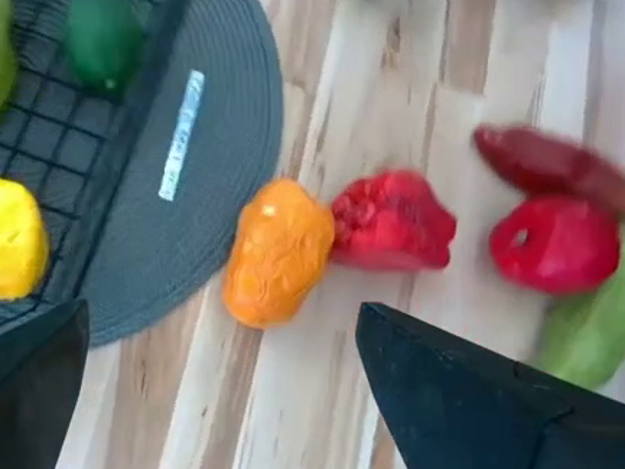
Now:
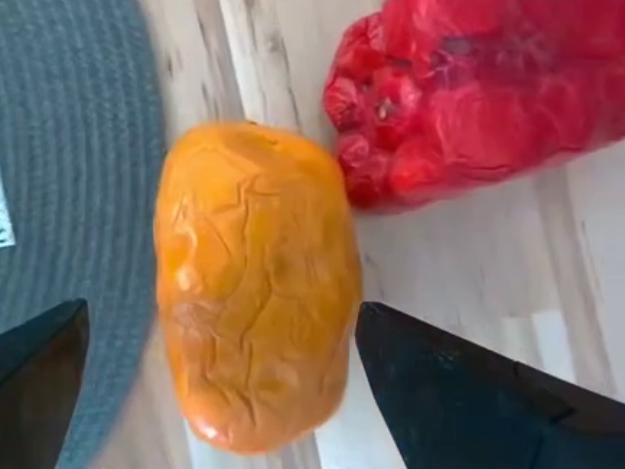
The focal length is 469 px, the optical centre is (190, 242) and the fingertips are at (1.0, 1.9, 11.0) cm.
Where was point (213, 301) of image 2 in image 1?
[272, 241]
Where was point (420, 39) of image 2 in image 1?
[384, 191]
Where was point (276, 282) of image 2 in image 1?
[298, 246]
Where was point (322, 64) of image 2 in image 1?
[338, 186]
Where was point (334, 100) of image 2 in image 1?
[338, 204]
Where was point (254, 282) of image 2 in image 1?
[290, 242]
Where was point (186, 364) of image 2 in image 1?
[249, 262]
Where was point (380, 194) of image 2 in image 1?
[344, 245]
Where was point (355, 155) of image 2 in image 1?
[338, 227]
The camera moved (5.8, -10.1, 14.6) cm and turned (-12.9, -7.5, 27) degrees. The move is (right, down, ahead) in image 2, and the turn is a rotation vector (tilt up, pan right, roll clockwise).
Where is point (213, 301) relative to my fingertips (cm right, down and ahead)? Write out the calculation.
In image 1: (272, 241)
Lens distortion: small
Without the rotation = (272, 241) rotated by (12.9, 7.5, -27) degrees = (303, 80)
Disparity in y = 80 − 301 = -221 px
Pixels from centre = 80 − 242 = -162 px
Depth = (focal length × move down − pixels from centre × move ahead) ÷ disparity = (469 × (-10.1) − (-162) × 14.6) ÷ (-221) = (-4736.9 − (-2365.2)) ÷ (-221) = -2371.7 ÷ (-221) = 10.7 cm
Right of the camera = (x − centre x) × depth ÷ focal length = (213 − 190) × 10.7 ÷ 469 = 0.5 cm
Down from the camera = (y − centre y) × depth ÷ focal length = (301 − 242) × 10.7 ÷ 469 = 1.3 cm
Offset = (right, down, depth) − fingertips = (0.5, 1.3, 10.7) − (1.0, 1.9, 11.0) = (-0.5, -0.6, -0.3) cm
Is that point where the fingertips would close? yes
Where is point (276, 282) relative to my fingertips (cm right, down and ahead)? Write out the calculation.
In image 1: (298, 246)
Lens distortion: small
Without the rotation = (298, 246) rotated by (12.9, 7.5, -27) degrees = (332, 72)
Disparity in y = 72 − 282 = -210 px
Pixels from centre = 72 − 242 = -170 px
Depth = (focal length × move down − pixels from centre × move ahead) ÷ disparity = (469 × (-10.1) − (-170) × 14.6) ÷ (-210) = (-4736.9 − (-2482)) ÷ (-210) = -2254.9 ÷ (-210) = 10.7 cm
Right of the camera = (x − centre x) × depth ÷ focal length = (276 − 190) × 10.7 ÷ 469 = 2.0 cm
Down from the camera = (y − centre y) × depth ÷ focal length = (282 − 242) × 10.7 ÷ 469 = 0.9 cm
Offset = (right, down, depth) − fingertips = (2.0, 0.9, 10.7) − (1.0, 1.9, 11.0) = (1.0, -1.0, -0.3) cm
Is that point where the fingertips would close? yes
